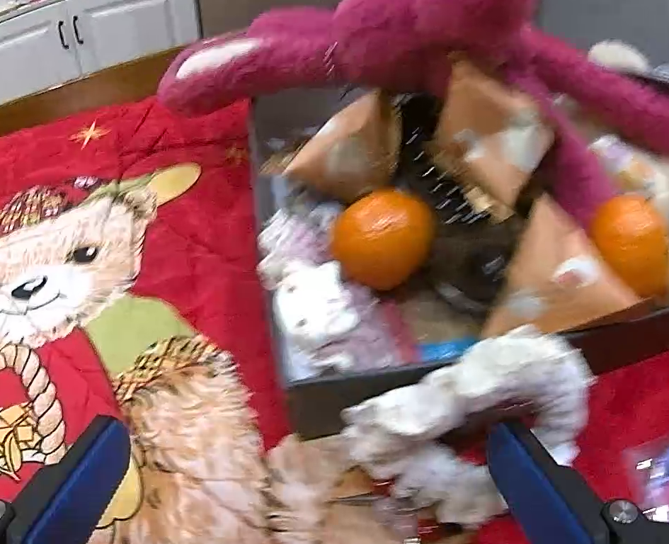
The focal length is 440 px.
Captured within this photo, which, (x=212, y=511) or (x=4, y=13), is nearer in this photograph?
(x=212, y=511)

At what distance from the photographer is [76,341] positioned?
0.507 feet

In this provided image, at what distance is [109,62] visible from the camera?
123.7 cm

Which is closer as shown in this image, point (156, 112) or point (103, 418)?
point (103, 418)

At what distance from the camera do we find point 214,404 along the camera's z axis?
0.141 meters

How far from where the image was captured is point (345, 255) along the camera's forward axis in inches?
5.96

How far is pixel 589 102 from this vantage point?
16.8cm

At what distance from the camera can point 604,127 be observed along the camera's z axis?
0.172m

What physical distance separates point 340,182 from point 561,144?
9.4 cm

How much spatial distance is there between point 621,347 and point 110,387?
0.630ft

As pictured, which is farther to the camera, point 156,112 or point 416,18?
point 156,112

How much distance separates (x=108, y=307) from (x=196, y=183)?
0.094 m

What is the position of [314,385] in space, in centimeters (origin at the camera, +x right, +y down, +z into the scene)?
(-0.5, 2.9, 10.8)

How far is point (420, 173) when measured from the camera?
178mm

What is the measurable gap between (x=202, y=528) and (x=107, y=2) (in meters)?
1.547

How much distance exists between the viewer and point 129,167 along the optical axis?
0.245m

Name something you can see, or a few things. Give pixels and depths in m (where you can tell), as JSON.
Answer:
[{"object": "red teddy-bear cloth", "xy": [33, 296], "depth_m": 0.170}, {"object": "white fluffy toy", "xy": [465, 423]}, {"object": "magenta plush toy", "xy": [430, 13], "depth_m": 0.135}]

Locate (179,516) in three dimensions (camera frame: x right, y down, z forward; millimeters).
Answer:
(-47, 75, 113)
